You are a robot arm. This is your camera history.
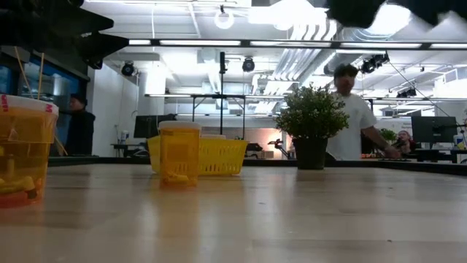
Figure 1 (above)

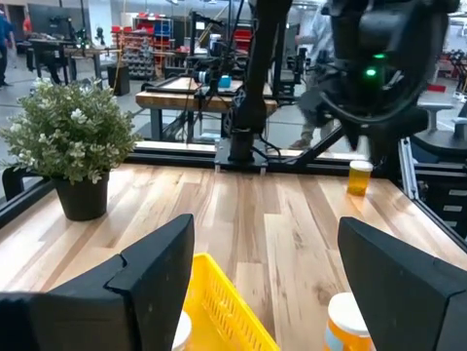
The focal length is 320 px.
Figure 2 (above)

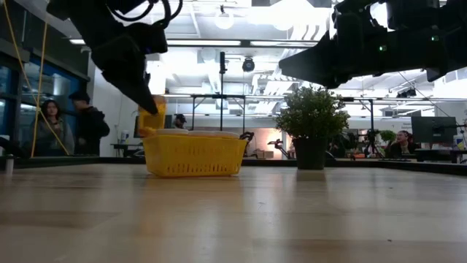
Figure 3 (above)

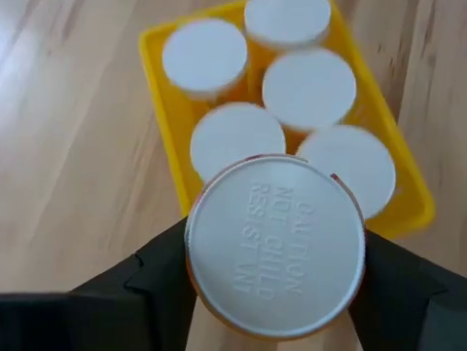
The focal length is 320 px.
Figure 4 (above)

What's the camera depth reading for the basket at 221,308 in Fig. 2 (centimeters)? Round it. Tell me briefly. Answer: Close to 32 centimetres.
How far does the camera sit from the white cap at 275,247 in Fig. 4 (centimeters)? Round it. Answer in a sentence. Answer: It's roughly 8 centimetres from the lens.
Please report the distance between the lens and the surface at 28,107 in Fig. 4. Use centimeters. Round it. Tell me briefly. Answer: Roughly 24 centimetres from the viewpoint.
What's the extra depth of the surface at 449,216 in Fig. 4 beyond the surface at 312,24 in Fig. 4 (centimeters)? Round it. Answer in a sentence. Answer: The surface at 449,216 in Fig. 4 is 3 centimetres farther back.
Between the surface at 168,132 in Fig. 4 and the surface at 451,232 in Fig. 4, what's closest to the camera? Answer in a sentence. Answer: It's the surface at 168,132 in Fig. 4.
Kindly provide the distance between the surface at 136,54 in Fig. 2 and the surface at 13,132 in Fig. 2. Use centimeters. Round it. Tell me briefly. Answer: Somewhere around 417 centimetres.
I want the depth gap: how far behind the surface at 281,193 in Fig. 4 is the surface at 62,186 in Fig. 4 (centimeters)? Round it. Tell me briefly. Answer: 14 centimetres farther.
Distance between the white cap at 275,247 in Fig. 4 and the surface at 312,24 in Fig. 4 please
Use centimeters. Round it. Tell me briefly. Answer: Roughly 13 centimetres.
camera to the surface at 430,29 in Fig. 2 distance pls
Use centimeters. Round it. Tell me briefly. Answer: Roughly 27 centimetres.
